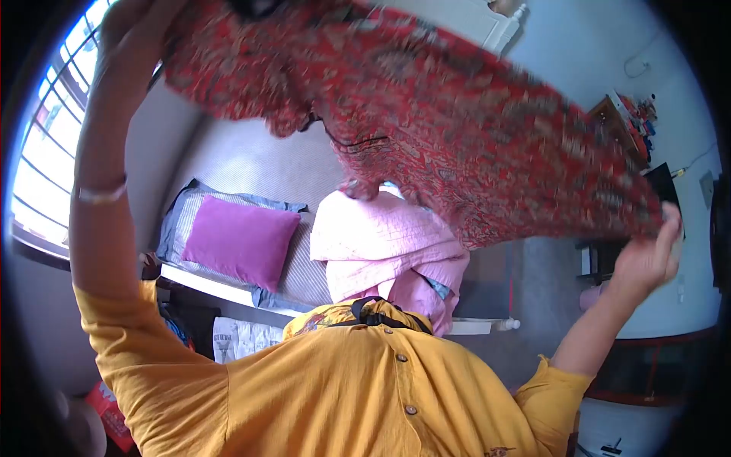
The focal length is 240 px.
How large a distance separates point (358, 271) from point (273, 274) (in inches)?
11.01

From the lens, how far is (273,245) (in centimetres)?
70.1

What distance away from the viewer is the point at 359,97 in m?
0.216

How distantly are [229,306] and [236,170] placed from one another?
751mm

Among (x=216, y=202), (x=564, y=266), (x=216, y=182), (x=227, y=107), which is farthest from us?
(x=564, y=266)

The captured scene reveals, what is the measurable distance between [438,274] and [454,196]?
37.3cm

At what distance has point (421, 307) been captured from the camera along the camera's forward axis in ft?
2.461

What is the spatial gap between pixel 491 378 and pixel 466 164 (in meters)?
0.284

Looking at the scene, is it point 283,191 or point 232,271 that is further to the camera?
point 283,191

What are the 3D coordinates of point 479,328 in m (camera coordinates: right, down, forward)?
(0.461, 0.419, 0.885)

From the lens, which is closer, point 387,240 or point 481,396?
point 481,396

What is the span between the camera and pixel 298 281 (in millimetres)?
732

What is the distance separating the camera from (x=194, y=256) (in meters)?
0.646

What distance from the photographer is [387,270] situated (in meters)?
0.660

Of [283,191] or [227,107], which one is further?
[283,191]

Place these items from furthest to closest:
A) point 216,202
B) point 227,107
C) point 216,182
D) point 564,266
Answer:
point 564,266 > point 216,182 > point 216,202 > point 227,107

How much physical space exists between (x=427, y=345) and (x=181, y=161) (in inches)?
50.04

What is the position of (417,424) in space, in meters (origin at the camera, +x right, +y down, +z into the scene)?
(0.042, 0.182, 0.163)

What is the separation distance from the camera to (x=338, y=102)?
0.713 ft

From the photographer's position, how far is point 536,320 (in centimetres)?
139.4

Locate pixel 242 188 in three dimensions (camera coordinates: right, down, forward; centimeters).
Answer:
(-58.6, -19.6, 93.3)

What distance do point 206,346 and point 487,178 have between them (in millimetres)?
1297

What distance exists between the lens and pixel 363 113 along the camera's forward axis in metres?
0.251
